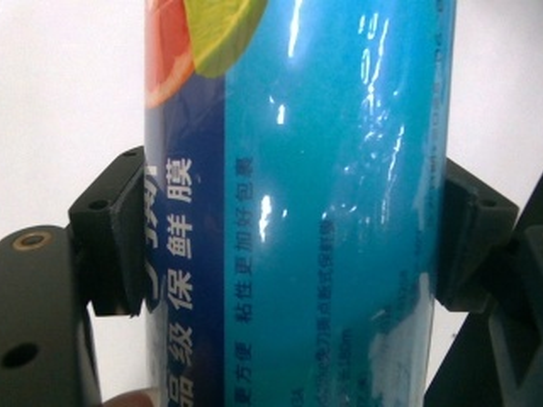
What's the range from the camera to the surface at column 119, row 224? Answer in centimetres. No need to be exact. 8 centimetres.
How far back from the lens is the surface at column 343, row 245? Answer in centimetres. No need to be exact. 7 centimetres.
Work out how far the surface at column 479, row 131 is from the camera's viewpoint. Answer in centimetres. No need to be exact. 30 centimetres.
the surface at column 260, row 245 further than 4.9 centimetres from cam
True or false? True.
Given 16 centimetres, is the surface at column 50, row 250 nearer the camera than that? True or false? True.
